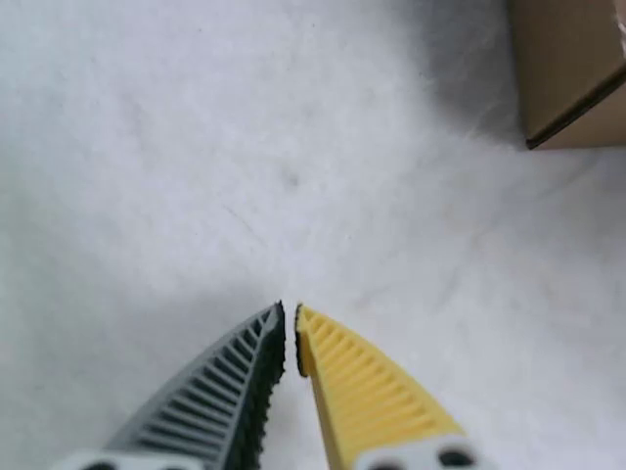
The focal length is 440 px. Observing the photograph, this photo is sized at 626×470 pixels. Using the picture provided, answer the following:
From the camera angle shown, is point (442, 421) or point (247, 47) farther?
point (247, 47)

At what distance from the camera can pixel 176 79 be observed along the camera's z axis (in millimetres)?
165

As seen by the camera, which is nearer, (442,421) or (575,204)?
(442,421)

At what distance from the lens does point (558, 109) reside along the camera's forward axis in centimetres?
13.3

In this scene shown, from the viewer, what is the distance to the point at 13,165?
16.2cm

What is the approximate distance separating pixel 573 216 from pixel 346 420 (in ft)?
0.367

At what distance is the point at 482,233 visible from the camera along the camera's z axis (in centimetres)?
15.2

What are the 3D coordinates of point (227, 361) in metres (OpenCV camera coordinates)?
(-0.021, 0.030, 0.104)

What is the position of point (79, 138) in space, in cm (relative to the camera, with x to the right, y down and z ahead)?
(-8.7, -3.6, 16.3)

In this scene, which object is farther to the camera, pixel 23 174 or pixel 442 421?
pixel 23 174

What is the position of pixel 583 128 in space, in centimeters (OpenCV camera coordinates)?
(8.2, -3.3, 13.6)

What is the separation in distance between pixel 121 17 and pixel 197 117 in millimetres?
51

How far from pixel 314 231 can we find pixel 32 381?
108mm

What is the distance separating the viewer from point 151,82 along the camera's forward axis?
165mm

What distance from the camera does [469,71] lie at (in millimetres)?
161

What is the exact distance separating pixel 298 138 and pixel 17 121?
0.106 m

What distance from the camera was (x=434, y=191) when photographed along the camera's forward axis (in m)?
0.155

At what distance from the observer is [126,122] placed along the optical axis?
16.3 centimetres

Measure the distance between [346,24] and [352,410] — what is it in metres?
0.137

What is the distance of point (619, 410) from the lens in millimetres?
142

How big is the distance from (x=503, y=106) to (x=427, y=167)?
3.6cm
